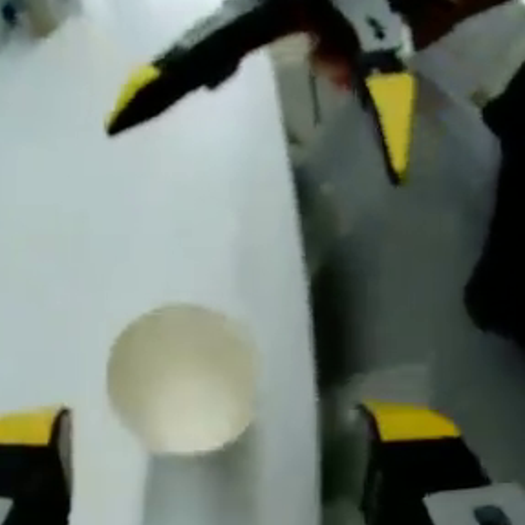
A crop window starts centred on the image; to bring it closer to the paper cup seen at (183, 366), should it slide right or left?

left

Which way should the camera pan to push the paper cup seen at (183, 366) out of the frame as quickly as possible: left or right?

right

